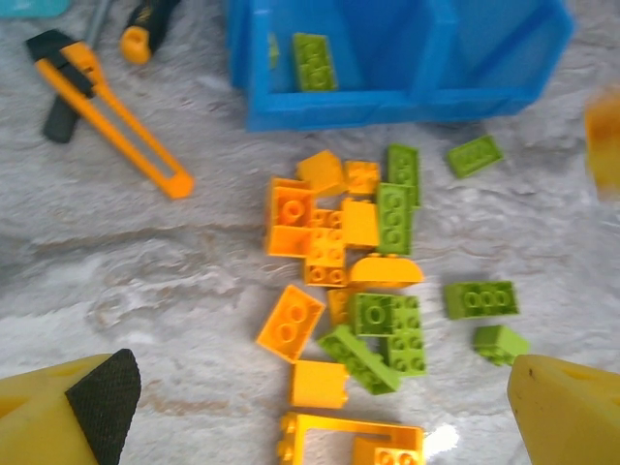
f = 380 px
Query: Would you be wrong to say the slim orange-and-black cutter is in neither the centre nor the right of the picture?
Result: no
Query: If objects were handed over in order from the top of the image to the bottom, which of the dome-topped orange brick seen at (x=386, y=269) or the slim orange-and-black cutter would be handed over first?
Result: the slim orange-and-black cutter
Query: Which should a helper touch first if told to work through the objects from left to right in this photo, the dome-topped orange brick seen at (x=386, y=269) or the slim orange-and-black cutter?
Result: the slim orange-and-black cutter
Query: If a level laser beam moves downward across the image from its top, which of the dome-topped orange brick seen at (x=386, y=269) or the slim orange-and-black cutter does it cross first?
Result: the slim orange-and-black cutter
